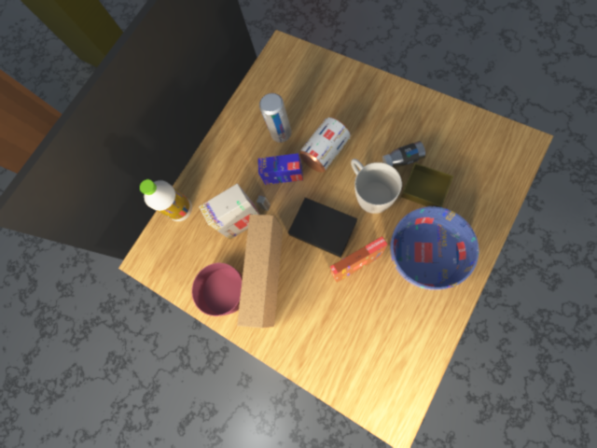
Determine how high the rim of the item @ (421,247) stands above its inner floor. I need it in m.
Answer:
0.07 m
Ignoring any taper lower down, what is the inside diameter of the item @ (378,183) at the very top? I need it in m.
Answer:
0.09 m
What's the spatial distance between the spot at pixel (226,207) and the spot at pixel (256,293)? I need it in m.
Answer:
0.18 m
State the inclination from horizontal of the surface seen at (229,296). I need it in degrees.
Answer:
0 degrees
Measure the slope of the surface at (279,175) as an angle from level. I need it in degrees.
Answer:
89 degrees
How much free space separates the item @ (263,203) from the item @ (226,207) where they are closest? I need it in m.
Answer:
0.01 m
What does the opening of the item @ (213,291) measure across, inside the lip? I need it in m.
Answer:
0.11 m
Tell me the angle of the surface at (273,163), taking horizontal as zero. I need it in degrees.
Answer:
0 degrees
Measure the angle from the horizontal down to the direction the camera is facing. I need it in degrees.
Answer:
73 degrees
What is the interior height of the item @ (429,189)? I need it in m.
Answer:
0.03 m
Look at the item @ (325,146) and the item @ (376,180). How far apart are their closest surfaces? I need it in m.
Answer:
0.04 m
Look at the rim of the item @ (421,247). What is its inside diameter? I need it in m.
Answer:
0.16 m
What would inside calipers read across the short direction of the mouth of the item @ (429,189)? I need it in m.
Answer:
0.07 m
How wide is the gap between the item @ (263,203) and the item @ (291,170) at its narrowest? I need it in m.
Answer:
0.05 m
